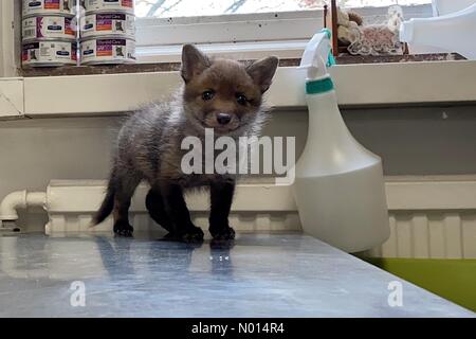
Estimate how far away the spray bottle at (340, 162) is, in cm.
103.0
